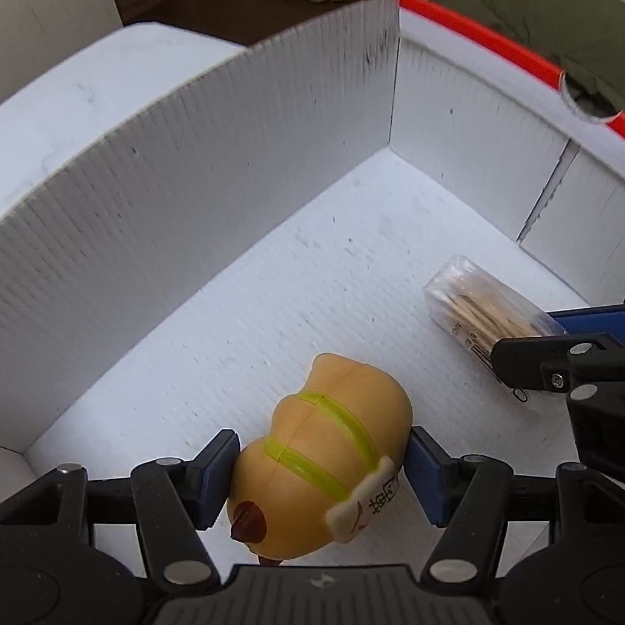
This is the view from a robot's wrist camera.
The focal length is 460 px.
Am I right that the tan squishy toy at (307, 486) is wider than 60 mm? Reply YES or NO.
NO.

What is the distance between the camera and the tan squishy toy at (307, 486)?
Around 12.0 cm.

